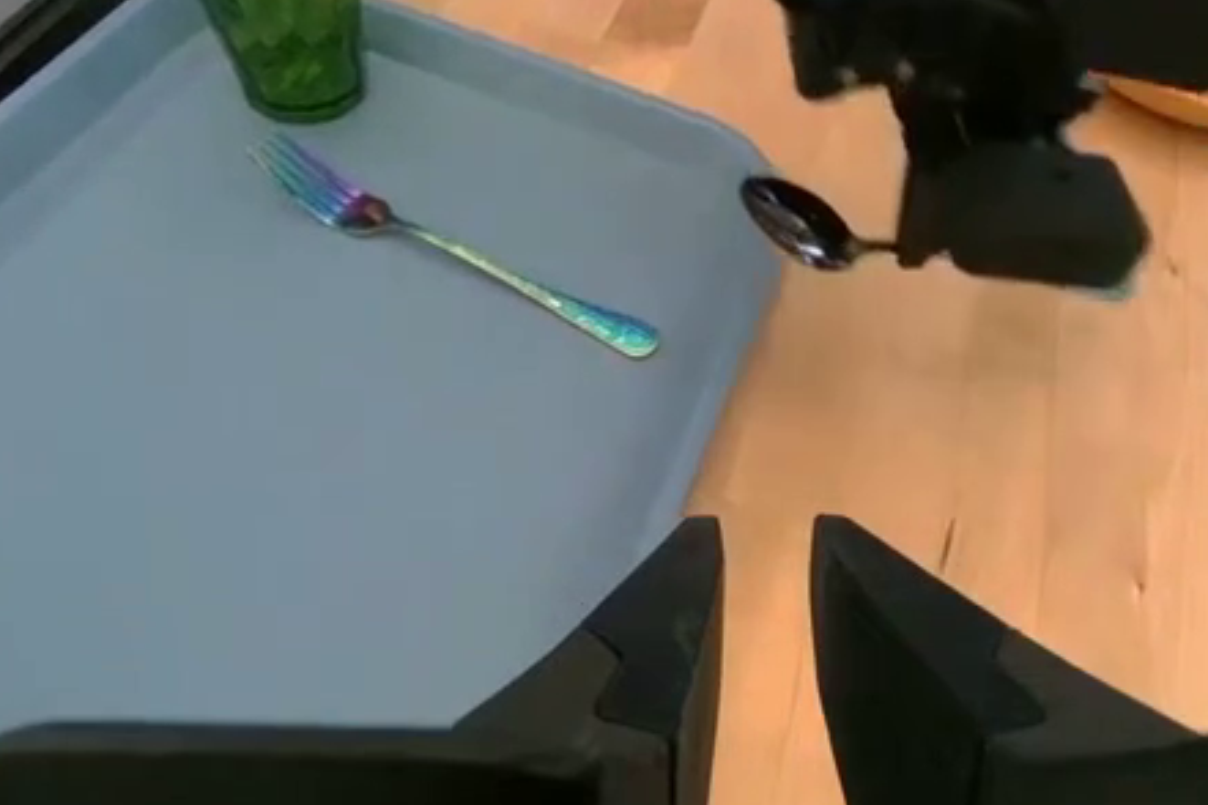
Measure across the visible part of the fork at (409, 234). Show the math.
Real span ≈ 22.6 cm
Endpoints: (247, 150), (645, 357)
Span in the image = √((645 − 247)² + (357 − 150)²) = 449 px
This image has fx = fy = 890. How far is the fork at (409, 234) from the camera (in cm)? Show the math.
Depth = focal length × real span / span in the image = 890 × 22.6 / 449 = 44.8 cm
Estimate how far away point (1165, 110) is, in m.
0.55
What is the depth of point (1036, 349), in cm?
45.2
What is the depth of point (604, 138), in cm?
48.0
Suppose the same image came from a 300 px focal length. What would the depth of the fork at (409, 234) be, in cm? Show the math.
Depth = focal length × real span / span in the image = 300 × 22.6 / 449 = 15.1 cm
